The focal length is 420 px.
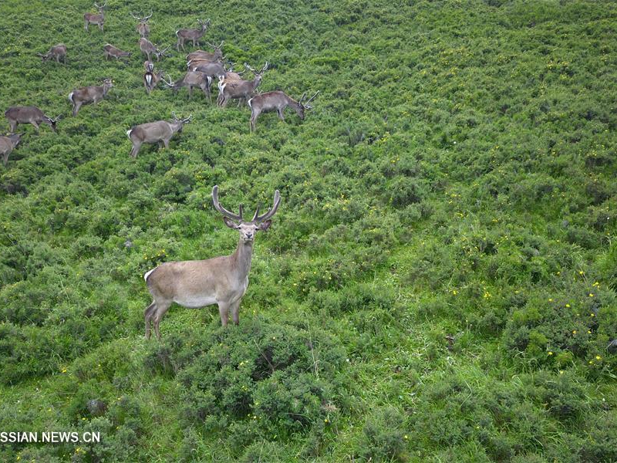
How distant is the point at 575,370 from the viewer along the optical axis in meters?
6.96

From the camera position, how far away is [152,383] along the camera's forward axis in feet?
25.0

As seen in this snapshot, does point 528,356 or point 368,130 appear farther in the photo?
point 368,130

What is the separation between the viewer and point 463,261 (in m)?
9.59

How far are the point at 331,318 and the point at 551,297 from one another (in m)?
4.28

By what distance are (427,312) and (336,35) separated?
21951 mm

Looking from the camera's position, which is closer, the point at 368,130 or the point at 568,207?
the point at 568,207

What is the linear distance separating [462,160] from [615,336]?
7.59 meters

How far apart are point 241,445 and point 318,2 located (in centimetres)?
3078

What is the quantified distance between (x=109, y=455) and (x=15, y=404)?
2.35 meters

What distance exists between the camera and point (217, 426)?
6.71 metres

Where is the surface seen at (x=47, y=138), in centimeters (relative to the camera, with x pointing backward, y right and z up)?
(-1661, -1048, 373)

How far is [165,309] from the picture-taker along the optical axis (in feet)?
29.0

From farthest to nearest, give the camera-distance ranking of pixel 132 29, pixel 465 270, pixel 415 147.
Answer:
pixel 132 29 → pixel 415 147 → pixel 465 270

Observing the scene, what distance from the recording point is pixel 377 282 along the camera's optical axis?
384 inches

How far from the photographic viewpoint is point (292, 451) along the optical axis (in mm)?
6368

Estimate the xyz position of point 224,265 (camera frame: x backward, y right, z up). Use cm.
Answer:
(-865, -174, -71)

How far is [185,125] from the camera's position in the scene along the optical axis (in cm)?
1753

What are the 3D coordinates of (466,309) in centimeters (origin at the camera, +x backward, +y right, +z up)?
(-867, 325, -160)

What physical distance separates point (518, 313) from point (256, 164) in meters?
9.84

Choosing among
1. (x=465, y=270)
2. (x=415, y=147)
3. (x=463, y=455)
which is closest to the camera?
(x=463, y=455)

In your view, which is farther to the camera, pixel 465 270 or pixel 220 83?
pixel 220 83

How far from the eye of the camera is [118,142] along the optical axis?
16.8 meters
